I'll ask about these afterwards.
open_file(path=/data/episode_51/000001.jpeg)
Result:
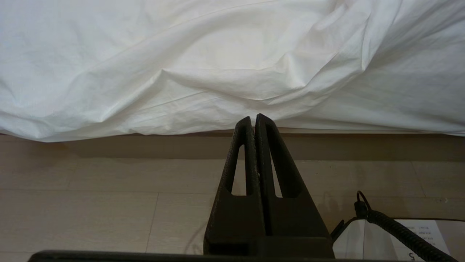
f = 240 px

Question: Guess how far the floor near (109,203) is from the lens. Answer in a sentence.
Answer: I'd estimate 817 mm.

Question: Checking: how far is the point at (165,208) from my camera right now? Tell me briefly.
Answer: Approximately 798 mm.

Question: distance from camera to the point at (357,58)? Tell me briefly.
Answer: Estimated at 300 mm.

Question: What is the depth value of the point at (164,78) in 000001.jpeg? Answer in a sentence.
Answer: It's 348 mm away.

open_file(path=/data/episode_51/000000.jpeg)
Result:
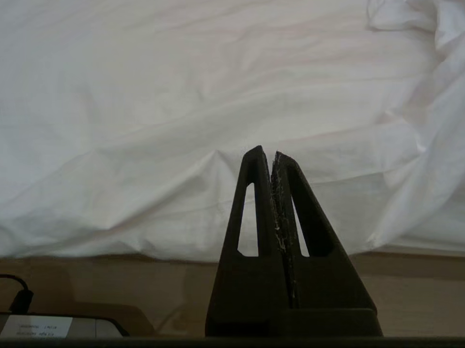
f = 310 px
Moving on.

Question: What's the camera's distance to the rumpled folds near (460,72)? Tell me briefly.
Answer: Depth: 237 mm.

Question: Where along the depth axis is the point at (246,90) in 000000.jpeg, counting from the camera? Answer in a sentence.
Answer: It's about 315 mm away.

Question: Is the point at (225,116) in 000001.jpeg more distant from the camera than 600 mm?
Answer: No.

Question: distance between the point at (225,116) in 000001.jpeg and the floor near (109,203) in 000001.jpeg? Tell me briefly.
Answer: Somewhere around 690 mm.

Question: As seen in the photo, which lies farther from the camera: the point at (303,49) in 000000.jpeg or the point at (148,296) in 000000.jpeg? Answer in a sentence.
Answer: The point at (148,296) in 000000.jpeg is further.

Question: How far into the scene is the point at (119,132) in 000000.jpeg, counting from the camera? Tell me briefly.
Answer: Roughly 321 mm.

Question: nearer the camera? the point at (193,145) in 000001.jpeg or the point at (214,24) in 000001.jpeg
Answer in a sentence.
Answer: That would be the point at (214,24) in 000001.jpeg.

